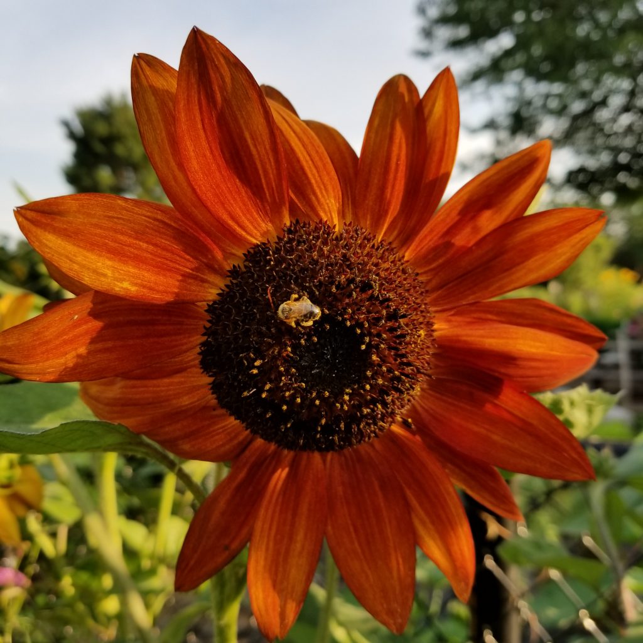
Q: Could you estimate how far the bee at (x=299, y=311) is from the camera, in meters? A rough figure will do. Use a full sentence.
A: The bee at (x=299, y=311) lies at roughly 0.24 m from the camera.
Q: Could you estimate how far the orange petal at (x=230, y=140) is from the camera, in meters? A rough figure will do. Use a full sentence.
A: The orange petal at (x=230, y=140) lies at roughly 0.22 m from the camera.
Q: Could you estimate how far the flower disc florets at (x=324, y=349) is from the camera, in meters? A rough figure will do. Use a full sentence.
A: The flower disc florets at (x=324, y=349) lies at roughly 0.25 m from the camera.
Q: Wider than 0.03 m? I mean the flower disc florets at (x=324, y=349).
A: Yes.
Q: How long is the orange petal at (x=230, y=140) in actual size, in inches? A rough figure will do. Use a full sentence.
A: Measured along its longest side, the orange petal at (x=230, y=140) is about 2 in.
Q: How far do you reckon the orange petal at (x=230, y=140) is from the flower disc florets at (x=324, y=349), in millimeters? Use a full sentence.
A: Taking depth into account, the orange petal at (x=230, y=140) and the flower disc florets at (x=324, y=349) are 64 mm apart.
